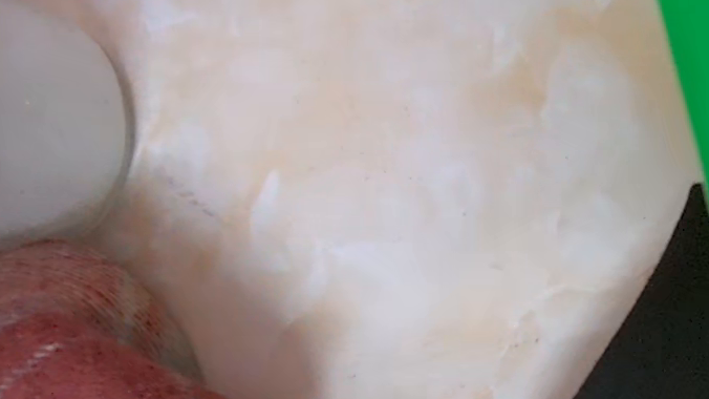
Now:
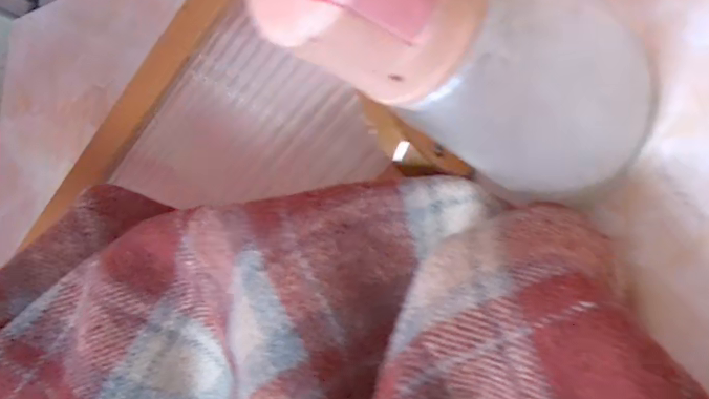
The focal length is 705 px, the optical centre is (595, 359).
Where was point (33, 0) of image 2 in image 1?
out of view
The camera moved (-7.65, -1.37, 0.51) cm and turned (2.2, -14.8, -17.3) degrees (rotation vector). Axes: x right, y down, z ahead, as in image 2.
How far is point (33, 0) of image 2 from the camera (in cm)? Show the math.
In image 1: out of view, so can't triangulate
Depth ≈ 56.7 cm
